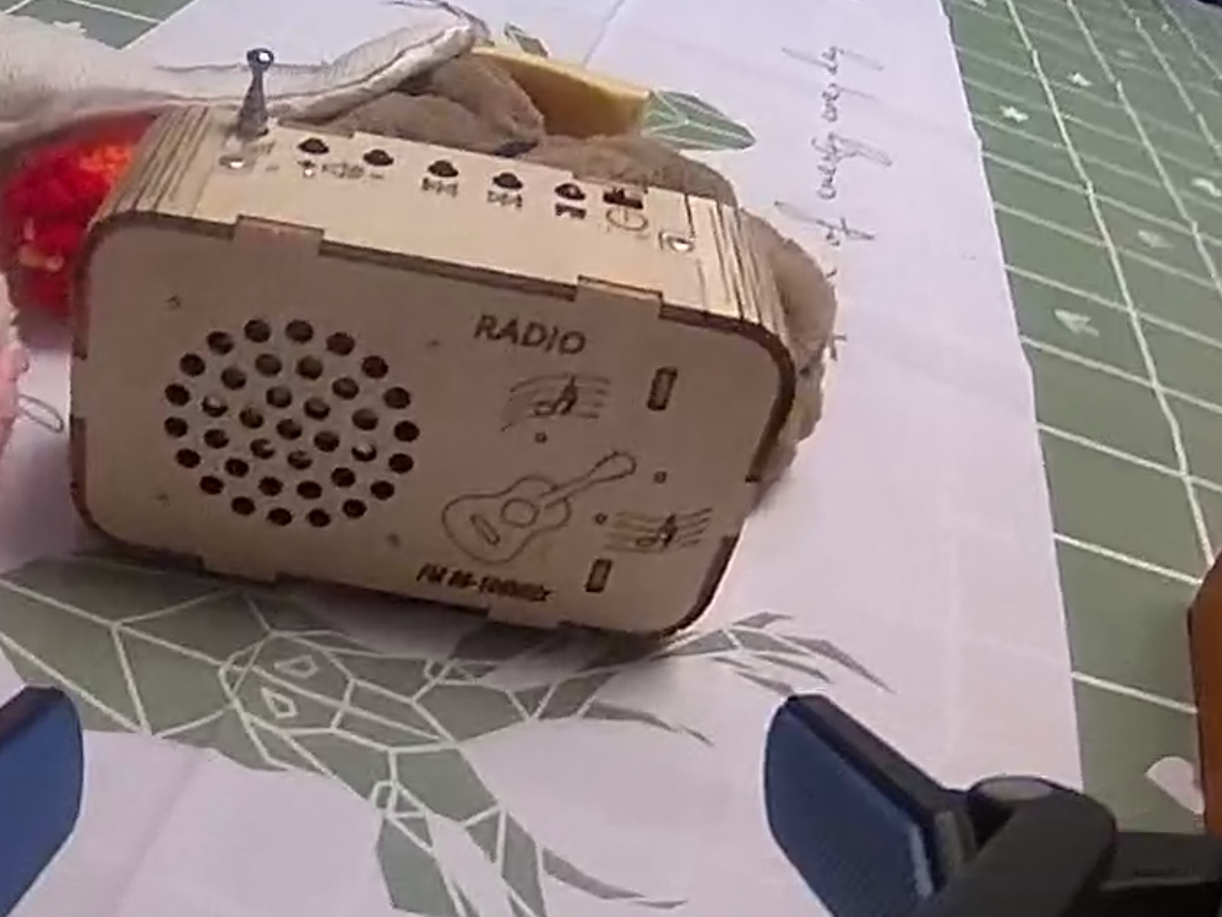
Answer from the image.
In the picture, would the red-and-orange knitted toy be moved right or left to get to the brown plush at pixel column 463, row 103?
right
which direction does the red-and-orange knitted toy need to be dragged to reach the wooden radio box at pixel column 482, row 382, right or left?
right
Tell me whether the wooden radio box at pixel column 482, row 382 needs to go down or up in the image to reach the brown plush.
up
Is the width of the wooden radio box at pixel column 482, row 382 larger than 0.2 meters? Return a boolean.
False
